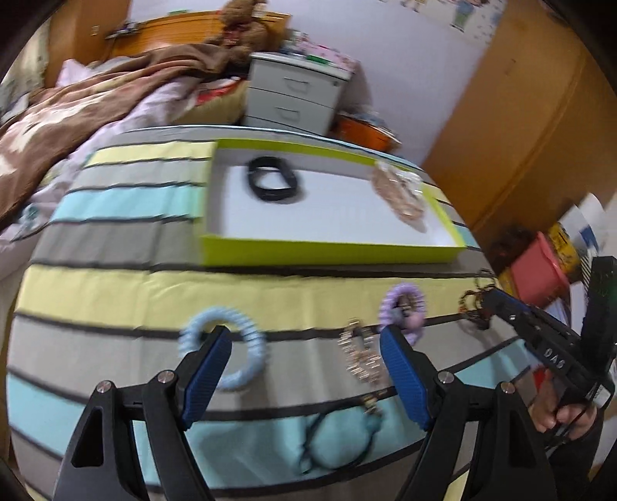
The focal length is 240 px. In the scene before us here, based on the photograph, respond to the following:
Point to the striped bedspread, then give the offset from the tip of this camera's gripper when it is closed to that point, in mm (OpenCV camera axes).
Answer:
(115, 285), offset (-139, -20, 3)

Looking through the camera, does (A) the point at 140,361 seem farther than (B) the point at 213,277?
No

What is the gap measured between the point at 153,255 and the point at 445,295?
0.921 feet

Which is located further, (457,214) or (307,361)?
(457,214)

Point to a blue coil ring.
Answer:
[256,347]

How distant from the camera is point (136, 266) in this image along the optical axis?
148 millimetres

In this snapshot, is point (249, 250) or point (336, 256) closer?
point (249, 250)

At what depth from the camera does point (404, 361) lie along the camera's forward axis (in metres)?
0.085

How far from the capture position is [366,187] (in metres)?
0.296

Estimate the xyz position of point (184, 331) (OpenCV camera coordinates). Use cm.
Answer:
(-7.7, 4.3, 13.5)

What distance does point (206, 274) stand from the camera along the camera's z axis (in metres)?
0.163

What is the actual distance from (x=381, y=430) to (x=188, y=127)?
42.7cm

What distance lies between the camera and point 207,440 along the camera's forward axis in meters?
0.100

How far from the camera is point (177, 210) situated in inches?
7.43

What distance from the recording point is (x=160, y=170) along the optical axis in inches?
8.42

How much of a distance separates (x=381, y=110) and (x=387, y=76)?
224 mm

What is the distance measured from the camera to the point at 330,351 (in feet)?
0.514

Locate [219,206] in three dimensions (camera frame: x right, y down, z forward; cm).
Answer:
(-7.8, -5.4, 20.3)

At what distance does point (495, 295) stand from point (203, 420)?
0.246 m
